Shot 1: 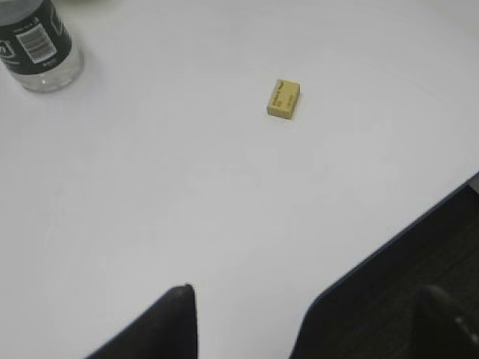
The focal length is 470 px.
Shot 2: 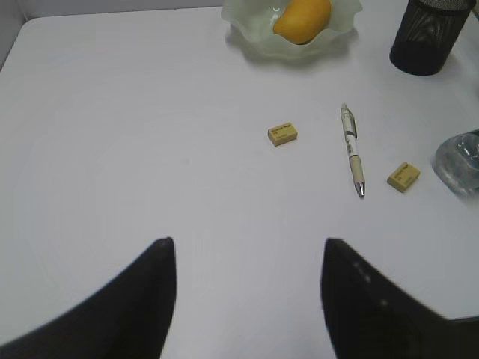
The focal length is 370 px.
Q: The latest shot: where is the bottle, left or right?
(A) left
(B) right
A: B
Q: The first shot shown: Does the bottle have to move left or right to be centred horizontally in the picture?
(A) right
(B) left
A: A
